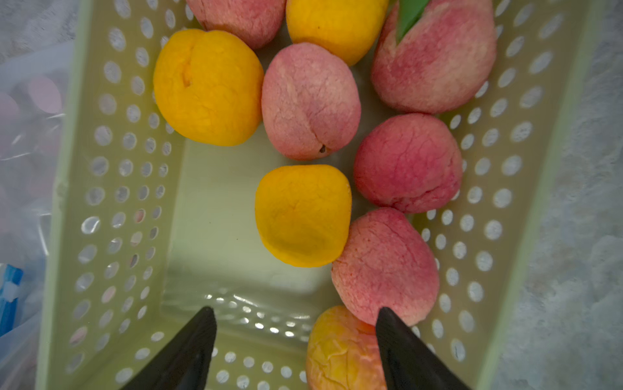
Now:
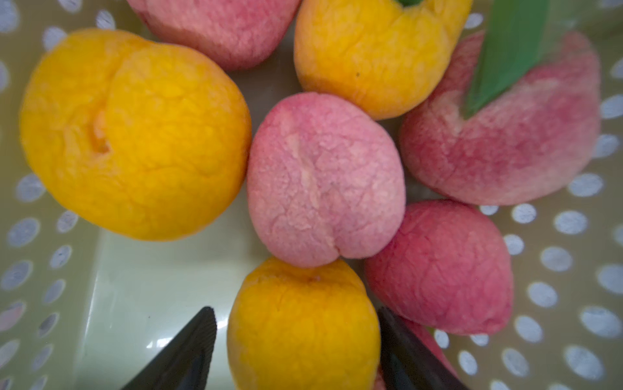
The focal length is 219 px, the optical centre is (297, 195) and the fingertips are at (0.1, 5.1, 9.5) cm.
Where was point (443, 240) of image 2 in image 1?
[393, 129]
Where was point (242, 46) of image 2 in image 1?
[255, 29]
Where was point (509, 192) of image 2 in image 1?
[435, 87]
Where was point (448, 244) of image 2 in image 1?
[396, 130]
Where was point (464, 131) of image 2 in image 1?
[397, 52]
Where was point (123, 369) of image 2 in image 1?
[197, 259]
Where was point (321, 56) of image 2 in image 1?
[297, 22]
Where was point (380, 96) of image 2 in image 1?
[336, 39]
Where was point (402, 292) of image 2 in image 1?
[369, 172]
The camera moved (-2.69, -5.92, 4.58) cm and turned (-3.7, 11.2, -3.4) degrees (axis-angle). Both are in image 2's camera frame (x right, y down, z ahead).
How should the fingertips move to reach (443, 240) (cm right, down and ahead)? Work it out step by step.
In image 1: (393, 129)
Lens distortion: small, but non-square pixels can throw off triangulation
Depth ≈ 8.8 cm
Right of the camera = (x - centre x) × depth / focal length = (443 - 297) × 8.8 / 219 = 5.9 cm
Down from the camera = (y - centre y) × depth / focal length = (240 - 195) × 8.8 / 219 = 1.8 cm
From the fingertips = (right, down, depth) - fingertips = (5.9, 1.8, 8.8) - (0.1, 5.1, 9.5) = (5.8, -3.3, -0.7) cm
If I closed now, would that point be between the fingertips? no
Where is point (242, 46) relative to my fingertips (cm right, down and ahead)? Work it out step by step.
In image 1: (255, 29)
Lens distortion: small, but non-square pixels can throw off triangulation
Depth ≈ 7.8 cm
Right of the camera ≈ -2.0 cm
Down from the camera ≈ -5.0 cm
From the fingertips = (right, down, depth) - fingertips = (-2.0, -5.0, 7.8) - (0.1, 5.1, 9.5) = (-2.1, -10.1, -1.7) cm
If I closed now, would that point be between the fingertips? no
